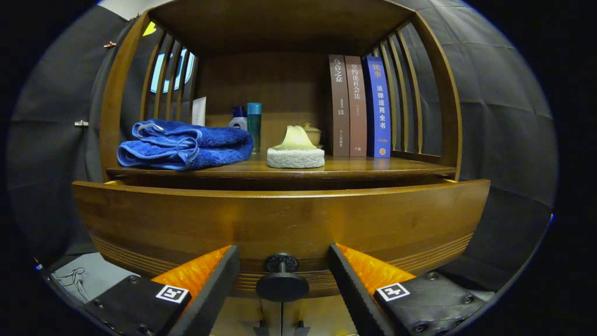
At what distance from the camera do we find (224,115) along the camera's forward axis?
1.654 feet

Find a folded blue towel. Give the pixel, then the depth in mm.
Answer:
(186, 144), 202 mm

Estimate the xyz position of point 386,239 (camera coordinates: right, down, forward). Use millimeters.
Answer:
(78, 71, 144)

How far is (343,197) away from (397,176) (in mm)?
112

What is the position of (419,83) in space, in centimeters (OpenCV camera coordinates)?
(62.6, -49.1, 73.6)

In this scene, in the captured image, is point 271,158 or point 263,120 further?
point 263,120

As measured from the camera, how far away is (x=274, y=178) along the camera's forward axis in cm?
19.5

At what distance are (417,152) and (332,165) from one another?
0.669 feet

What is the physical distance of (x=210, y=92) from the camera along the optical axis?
48.8 cm

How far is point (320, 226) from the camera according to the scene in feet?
0.447

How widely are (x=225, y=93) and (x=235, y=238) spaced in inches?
19.99

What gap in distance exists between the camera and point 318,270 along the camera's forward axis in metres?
0.139

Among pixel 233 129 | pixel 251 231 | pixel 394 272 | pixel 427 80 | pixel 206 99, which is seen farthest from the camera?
pixel 427 80

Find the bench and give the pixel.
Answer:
[349, 167]

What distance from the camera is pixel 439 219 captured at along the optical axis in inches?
5.86

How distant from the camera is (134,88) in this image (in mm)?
666

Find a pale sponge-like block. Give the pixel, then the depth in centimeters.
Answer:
(294, 157), 21.6 centimeters

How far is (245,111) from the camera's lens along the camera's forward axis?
18.29 inches

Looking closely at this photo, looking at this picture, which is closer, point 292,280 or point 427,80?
point 292,280

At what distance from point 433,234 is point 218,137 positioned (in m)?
0.297
